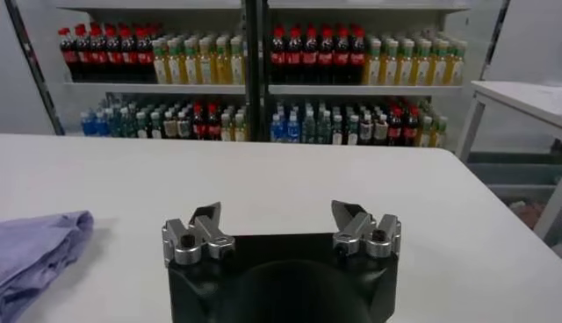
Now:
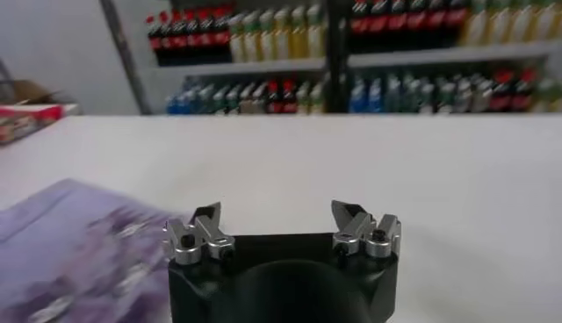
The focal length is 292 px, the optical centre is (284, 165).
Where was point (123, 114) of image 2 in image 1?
[30, 128]
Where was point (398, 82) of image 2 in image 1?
[313, 111]
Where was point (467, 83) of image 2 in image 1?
[370, 114]
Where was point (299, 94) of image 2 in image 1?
[223, 116]
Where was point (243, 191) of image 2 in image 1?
[130, 211]
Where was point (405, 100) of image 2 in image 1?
[320, 127]
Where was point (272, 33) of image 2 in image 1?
[196, 58]
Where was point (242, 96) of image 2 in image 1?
[167, 115]
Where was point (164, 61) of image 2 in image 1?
[80, 75]
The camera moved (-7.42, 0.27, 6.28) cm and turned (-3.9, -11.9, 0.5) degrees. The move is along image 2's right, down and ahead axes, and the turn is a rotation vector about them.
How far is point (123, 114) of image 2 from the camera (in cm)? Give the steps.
Same point in image 1: (30, 128)
Lens distortion: small
Without the rotation = (30, 128) rotated by (3.9, 11.9, -0.5) degrees = (119, 116)
Shift in x = 119 − 123 = -4 px, too small to triangulate
Depth ≈ 244.7 cm
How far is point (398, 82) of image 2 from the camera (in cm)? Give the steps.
Same point in image 1: (313, 111)
Lens distortion: small
Without the rotation = (313, 111) rotated by (3.9, 11.9, -0.5) degrees = (377, 87)
Shift in x = 377 − 398 = -21 px
Pixels from centre = 377 − 284 = 93 px
Depth = (focal length × move right − pixels from centre × move ahead) ÷ shift = (292 × (-7.42) − 93 × 6.28) ÷ (-21) = (-2166.64 − 584.04) ÷ (-21) = -2750.68 ÷ (-21) = 131.0 cm
